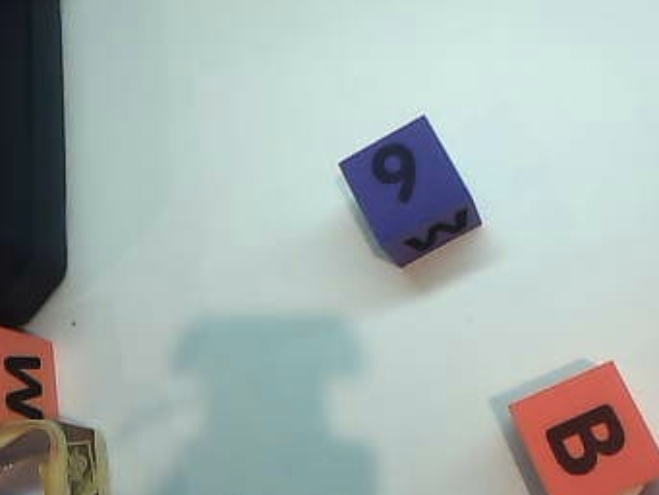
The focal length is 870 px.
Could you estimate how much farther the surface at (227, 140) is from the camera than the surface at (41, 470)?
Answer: roughly 6.9 centimetres
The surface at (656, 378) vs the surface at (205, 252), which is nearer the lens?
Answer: the surface at (656, 378)
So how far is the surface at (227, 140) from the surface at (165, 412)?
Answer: roughly 15.6 centimetres
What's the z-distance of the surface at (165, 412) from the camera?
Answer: roughly 48.2 centimetres
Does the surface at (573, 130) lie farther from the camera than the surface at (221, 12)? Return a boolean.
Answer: false
